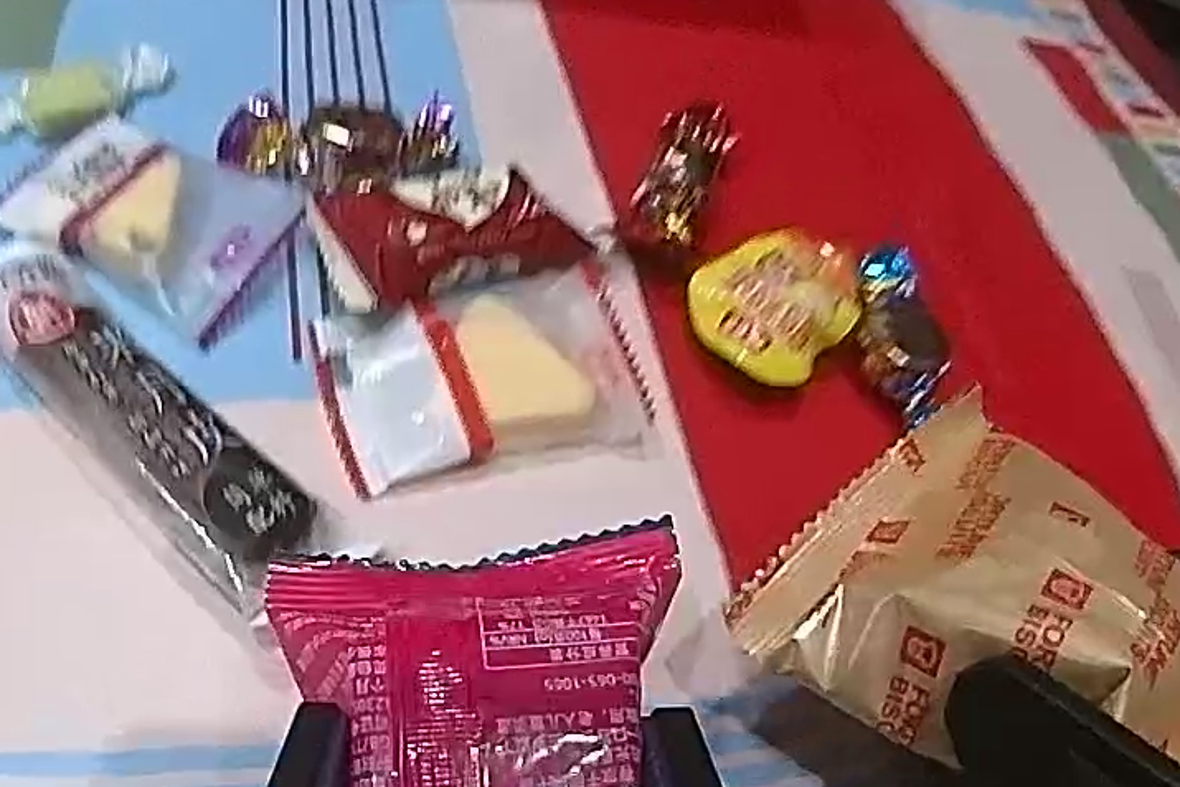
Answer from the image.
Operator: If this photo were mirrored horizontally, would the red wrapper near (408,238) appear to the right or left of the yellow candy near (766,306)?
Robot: right
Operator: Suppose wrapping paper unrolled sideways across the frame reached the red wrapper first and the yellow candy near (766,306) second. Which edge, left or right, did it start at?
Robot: left
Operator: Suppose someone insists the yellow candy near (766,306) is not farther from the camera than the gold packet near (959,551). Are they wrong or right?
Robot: wrong
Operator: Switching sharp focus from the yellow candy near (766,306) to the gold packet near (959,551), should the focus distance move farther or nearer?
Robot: nearer
